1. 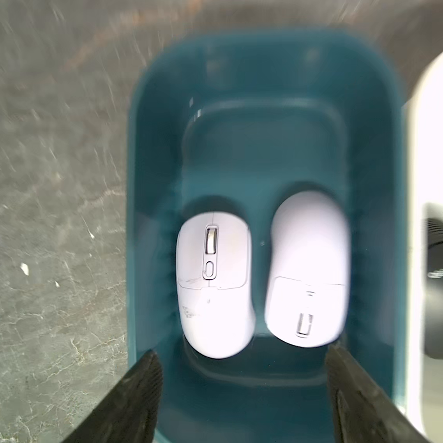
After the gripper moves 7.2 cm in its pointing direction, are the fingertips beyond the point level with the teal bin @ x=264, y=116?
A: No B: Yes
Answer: A
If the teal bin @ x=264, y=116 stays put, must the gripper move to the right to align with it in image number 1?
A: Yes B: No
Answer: A
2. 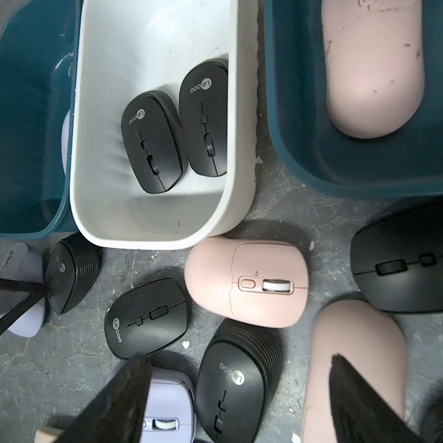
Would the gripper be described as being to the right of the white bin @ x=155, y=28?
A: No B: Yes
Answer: B
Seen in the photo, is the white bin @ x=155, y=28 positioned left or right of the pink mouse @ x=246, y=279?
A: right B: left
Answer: B
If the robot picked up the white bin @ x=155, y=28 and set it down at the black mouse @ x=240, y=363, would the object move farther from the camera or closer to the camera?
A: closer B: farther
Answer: A
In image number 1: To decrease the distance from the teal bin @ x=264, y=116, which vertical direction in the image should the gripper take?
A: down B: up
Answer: B
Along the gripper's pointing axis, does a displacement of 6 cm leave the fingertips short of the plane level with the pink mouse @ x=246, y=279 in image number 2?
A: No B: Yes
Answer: B
